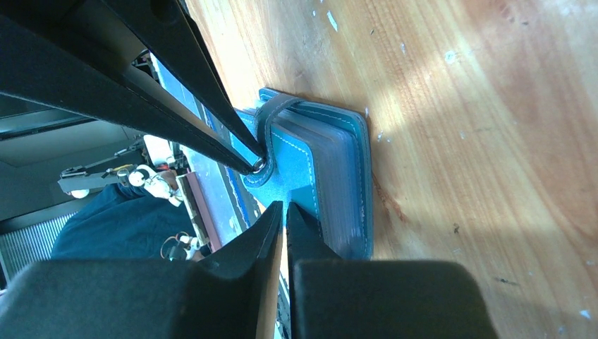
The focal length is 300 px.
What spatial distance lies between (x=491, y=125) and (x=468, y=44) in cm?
2.1

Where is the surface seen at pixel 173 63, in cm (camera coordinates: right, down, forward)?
(-4.1, -3.5, 10.1)

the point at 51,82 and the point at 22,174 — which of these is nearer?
the point at 51,82

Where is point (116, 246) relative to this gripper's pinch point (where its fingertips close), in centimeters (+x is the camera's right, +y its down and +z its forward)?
(-60.3, 24.7, 86.8)

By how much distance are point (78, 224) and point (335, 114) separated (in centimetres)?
123.2

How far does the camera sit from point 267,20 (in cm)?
16.5

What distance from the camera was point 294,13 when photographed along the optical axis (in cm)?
13.9

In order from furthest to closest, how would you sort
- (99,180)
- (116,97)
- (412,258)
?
(99,180) → (412,258) → (116,97)

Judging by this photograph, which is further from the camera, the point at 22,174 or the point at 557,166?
the point at 22,174

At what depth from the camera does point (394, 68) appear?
98 mm

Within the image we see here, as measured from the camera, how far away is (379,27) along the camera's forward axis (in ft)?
0.32

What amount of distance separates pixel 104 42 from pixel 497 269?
14.6 centimetres

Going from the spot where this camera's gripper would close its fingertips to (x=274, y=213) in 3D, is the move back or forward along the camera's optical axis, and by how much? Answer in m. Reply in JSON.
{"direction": "back", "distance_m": 0.024}

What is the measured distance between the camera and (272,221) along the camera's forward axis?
0.12 metres

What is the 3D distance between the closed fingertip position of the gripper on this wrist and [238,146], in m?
0.04

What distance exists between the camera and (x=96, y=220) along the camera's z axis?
3.461 feet

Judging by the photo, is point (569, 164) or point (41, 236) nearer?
point (569, 164)

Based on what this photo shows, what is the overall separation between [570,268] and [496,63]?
0.05 meters

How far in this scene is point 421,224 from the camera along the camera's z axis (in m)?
0.11

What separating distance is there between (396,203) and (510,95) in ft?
0.19

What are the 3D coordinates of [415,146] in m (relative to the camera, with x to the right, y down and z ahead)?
(0.039, -0.007, 0.100)

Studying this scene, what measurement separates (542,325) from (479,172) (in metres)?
0.04

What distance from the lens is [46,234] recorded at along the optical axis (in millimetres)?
2905

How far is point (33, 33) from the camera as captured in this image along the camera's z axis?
0.07m

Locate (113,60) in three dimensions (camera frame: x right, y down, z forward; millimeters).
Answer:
(-63, -37, 103)

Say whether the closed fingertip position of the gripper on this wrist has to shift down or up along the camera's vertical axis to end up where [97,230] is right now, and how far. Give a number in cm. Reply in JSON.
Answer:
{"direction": "down", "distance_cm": 19.7}

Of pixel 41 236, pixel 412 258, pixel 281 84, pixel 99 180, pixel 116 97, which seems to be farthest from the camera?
pixel 41 236
